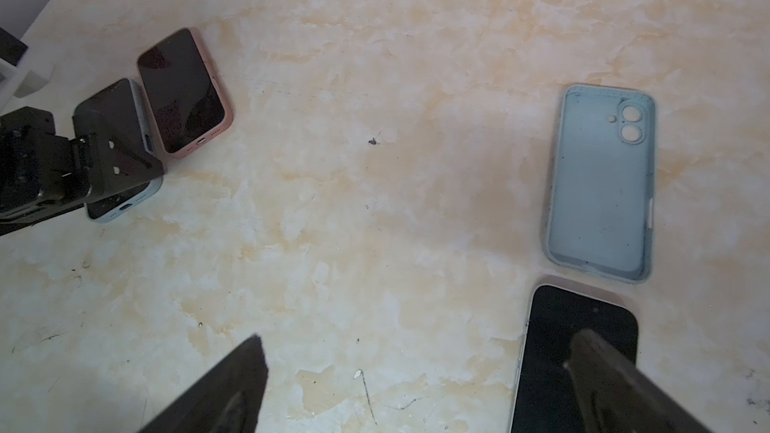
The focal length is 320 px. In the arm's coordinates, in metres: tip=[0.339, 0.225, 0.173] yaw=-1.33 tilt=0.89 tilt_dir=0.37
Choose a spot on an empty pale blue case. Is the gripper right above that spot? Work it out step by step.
Empty pale blue case: pixel (600, 185)
Going straight down, the gripper lands at: (453, 336)
Gap right in the image ≈ 0.124 m
Gap up in the image ≈ 0.107 m
Image right, in the arm's axes = (cos(yaw), sin(yaw)) = (cos(-1.33), sin(-1.33)) = (0.238, -0.971)
Image up, in the arm's axes = (-sin(yaw), cos(yaw)) = (0.971, 0.238)
Move = gap right × image right + gap up × image up = 0.124 × (0.238, -0.971) + 0.107 × (0.971, 0.238) = (0.133, -0.095) m
Goal = tip + move = (0.339, 0.225) + (0.133, -0.095) = (0.472, 0.130) m
Length of the move = √(0.133² + (-0.095)²) = 0.163 m
Lined up (within 0.02 m)? 0.163 ≥ 0.02, so no
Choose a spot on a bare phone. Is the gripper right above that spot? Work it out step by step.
Bare phone: pixel (551, 331)
Going straight down, the gripper lands at: (453, 336)
Gap right in the image ≈ 0.070 m
Gap up in the image ≈ 0.004 m
Image right, in the arm's axes = (cos(yaw), sin(yaw)) = (cos(-1.33), sin(-1.33)) = (0.238, -0.971)
Image up, in the arm's axes = (-sin(yaw), cos(yaw)) = (0.971, 0.238)
Move = gap right × image right + gap up × image up = 0.070 × (0.238, -0.971) + 0.004 × (0.971, 0.238) = (0.021, -0.067) m
Goal = tip + move = (0.339, 0.225) + (0.021, -0.067) = (0.360, 0.158) m
Length of the move = √(0.021² + (-0.067)²) = 0.070 m
Lined up (within 0.02 m)? 0.070 ≥ 0.02, so no
